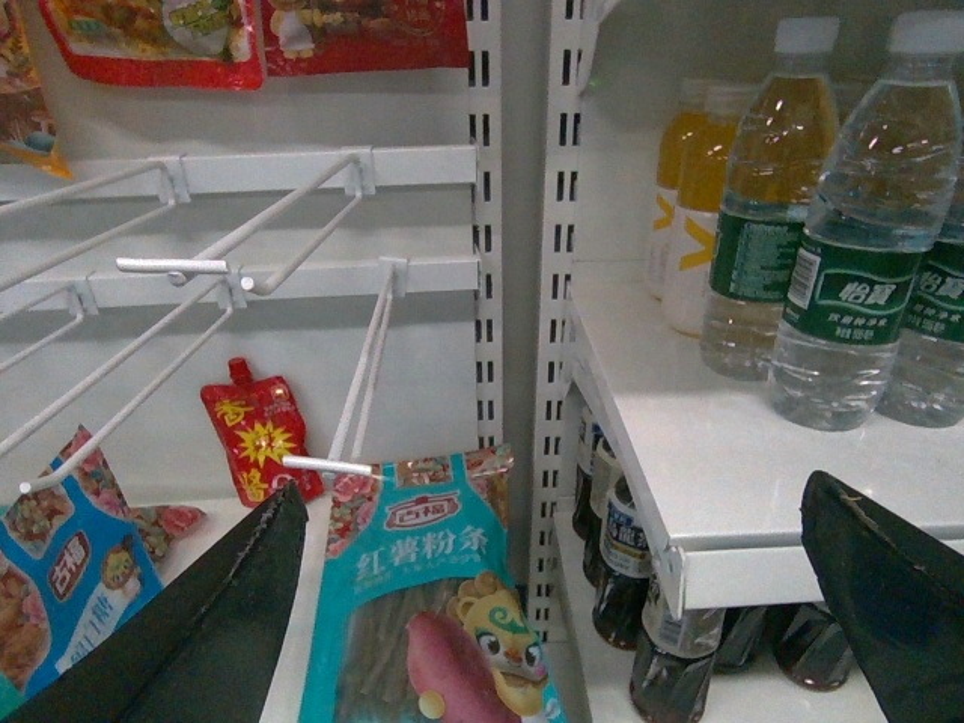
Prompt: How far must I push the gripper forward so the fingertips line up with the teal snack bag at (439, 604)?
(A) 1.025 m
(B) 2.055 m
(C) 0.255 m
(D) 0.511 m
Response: C

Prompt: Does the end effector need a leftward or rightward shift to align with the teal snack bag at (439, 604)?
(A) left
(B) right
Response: A

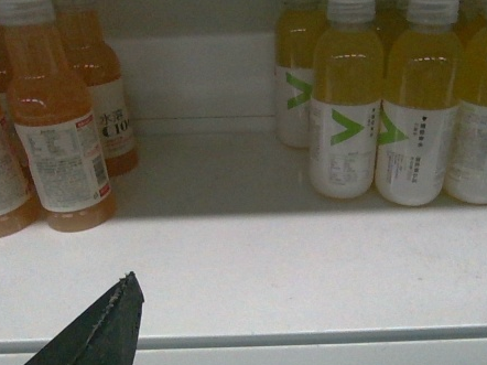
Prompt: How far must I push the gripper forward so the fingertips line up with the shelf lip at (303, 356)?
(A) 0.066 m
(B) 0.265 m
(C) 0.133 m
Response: C

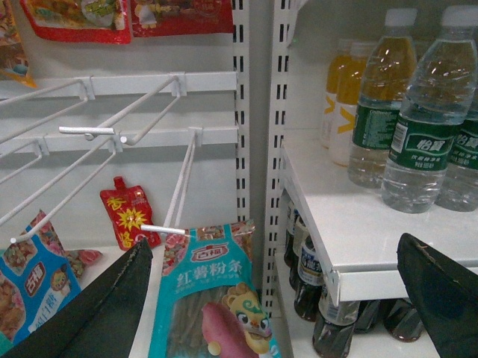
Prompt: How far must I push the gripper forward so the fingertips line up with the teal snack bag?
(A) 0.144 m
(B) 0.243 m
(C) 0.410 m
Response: B

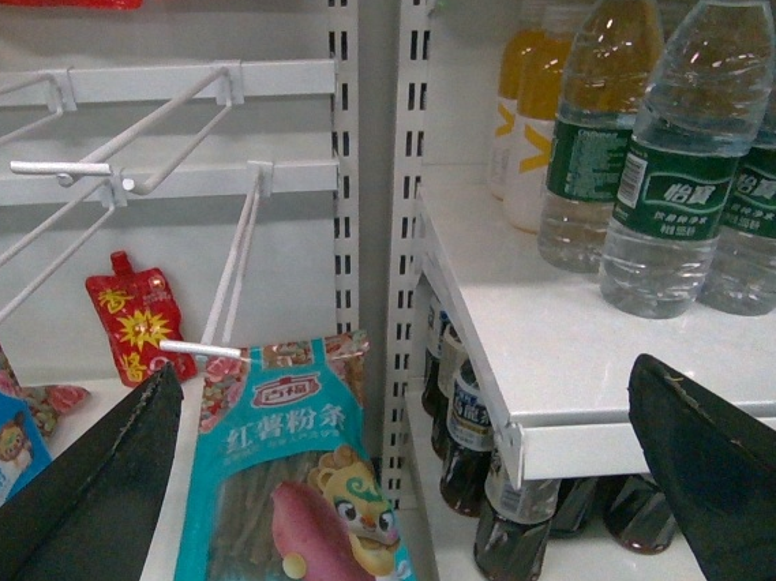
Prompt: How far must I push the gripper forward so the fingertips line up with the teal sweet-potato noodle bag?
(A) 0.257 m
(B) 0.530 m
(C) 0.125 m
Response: A

